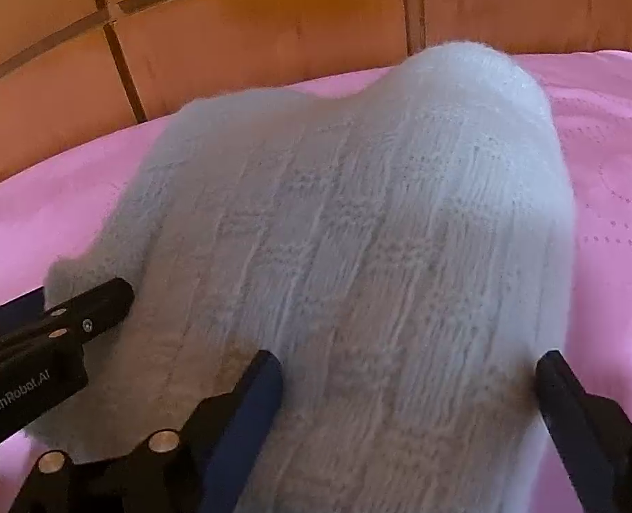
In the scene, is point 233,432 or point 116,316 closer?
point 233,432

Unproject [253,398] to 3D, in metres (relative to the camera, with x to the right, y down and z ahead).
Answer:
(-0.015, 0.033, 0.096)

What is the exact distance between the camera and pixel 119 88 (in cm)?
48.3

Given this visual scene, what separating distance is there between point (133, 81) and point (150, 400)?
0.473 m

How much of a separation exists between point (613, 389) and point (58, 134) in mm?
665

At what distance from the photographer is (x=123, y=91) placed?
486 millimetres

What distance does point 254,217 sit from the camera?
14.9 centimetres

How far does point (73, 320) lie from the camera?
13.6cm

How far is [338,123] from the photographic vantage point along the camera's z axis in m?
0.158

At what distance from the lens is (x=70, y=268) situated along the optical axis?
0.525 feet

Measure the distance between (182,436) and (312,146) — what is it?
0.368 ft

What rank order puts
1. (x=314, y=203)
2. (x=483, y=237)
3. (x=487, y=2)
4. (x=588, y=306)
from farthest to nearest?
(x=487, y=2) → (x=588, y=306) → (x=314, y=203) → (x=483, y=237)

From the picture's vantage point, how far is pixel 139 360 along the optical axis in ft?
0.473

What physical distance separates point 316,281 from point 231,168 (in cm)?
7.4

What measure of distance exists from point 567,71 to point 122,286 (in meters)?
0.485

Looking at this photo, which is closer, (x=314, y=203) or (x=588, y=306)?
(x=314, y=203)

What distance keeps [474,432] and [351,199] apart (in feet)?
0.255

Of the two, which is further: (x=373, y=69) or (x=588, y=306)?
(x=373, y=69)

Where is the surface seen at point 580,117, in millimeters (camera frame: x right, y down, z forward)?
(228, -125, 309)

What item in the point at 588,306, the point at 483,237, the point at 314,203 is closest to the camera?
the point at 483,237

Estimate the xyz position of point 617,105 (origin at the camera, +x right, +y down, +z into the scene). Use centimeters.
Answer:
(28.1, -14.8, 31.4)

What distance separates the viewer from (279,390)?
111 millimetres

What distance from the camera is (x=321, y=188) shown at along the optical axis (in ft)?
0.462
